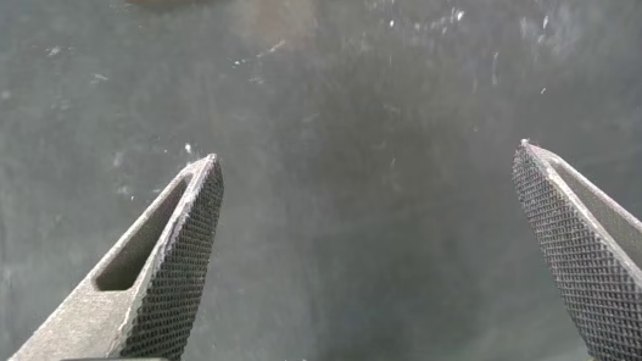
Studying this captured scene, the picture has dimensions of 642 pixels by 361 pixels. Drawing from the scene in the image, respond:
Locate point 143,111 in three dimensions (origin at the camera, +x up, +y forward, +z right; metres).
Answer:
(0.068, 0.390, -0.174)

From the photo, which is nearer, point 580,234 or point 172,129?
point 580,234

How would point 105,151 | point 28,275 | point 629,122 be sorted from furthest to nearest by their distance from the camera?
point 629,122, point 105,151, point 28,275

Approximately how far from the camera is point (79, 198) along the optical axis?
0.36 meters

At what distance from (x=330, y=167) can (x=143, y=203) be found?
0.17 metres

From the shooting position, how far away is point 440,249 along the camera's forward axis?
14.03 inches

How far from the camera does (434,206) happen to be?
368 mm

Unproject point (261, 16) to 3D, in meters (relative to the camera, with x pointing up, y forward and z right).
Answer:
(0.178, 0.426, -0.064)

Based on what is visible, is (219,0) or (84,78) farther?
(219,0)

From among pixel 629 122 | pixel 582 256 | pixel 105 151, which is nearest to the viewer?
pixel 582 256

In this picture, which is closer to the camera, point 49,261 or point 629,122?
point 49,261

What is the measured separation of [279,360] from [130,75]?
308 mm

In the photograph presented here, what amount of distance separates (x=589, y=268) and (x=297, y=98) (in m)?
0.34

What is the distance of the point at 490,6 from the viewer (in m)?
0.44

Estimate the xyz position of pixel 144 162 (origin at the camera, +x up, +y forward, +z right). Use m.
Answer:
(0.017, 0.374, -0.165)

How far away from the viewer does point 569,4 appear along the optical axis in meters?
0.45

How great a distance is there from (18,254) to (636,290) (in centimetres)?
42.2

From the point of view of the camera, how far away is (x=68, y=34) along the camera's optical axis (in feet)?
1.36

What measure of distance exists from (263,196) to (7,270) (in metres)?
0.22

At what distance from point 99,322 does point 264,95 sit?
34.5 cm

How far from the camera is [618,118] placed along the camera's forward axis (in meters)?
0.40

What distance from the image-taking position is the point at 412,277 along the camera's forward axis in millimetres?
347

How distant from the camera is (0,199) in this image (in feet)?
1.18
